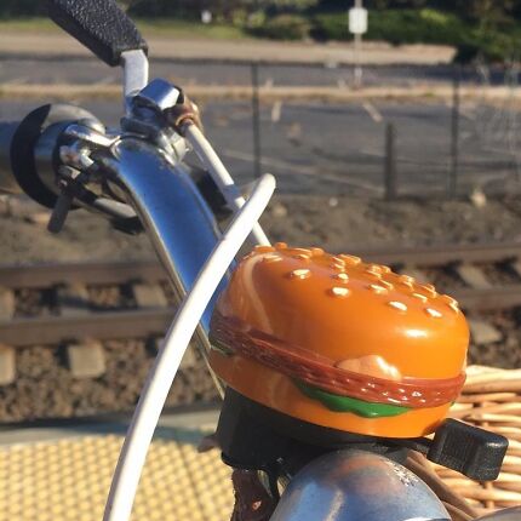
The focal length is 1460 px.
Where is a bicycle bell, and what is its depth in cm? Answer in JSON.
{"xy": [341, 364], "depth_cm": 33.3}
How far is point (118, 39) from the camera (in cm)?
42.7
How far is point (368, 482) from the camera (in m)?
0.334
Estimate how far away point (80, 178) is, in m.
0.432
